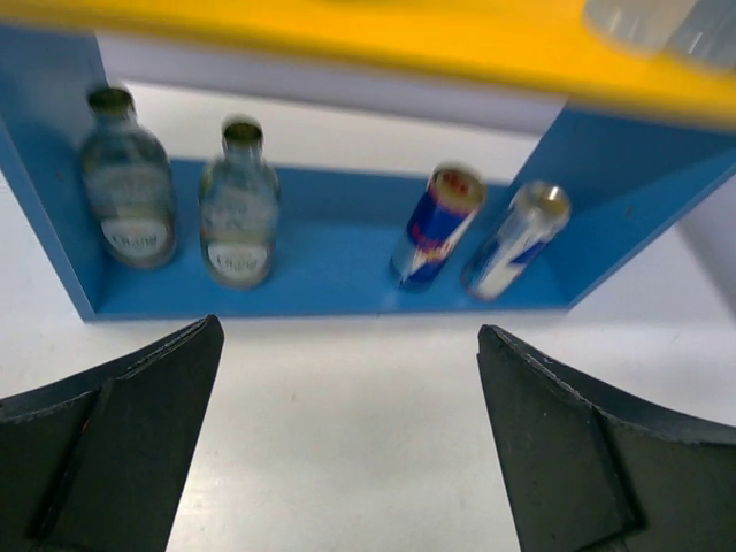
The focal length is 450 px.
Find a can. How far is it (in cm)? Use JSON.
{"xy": [537, 215], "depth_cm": 39.5}
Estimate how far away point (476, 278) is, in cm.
47.7
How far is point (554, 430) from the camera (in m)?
0.089
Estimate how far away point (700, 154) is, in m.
0.368
